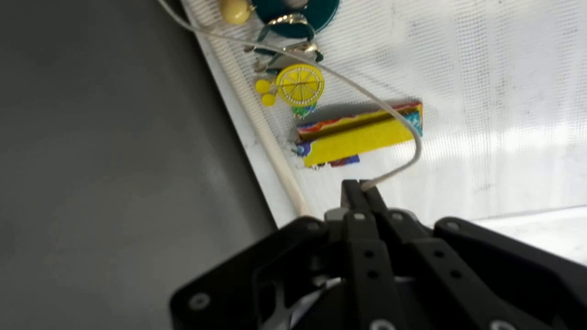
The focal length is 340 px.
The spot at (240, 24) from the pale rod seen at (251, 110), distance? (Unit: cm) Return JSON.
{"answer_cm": 6.6}
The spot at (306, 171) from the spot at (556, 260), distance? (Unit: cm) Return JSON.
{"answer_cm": 22.3}
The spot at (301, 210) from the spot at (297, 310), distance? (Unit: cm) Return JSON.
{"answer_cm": 22.8}
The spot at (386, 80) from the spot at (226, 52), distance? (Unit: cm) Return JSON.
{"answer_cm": 11.8}
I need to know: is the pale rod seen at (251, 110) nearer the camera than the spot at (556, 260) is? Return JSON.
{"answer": false}
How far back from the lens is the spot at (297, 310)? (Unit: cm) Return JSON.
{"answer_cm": 11.2}
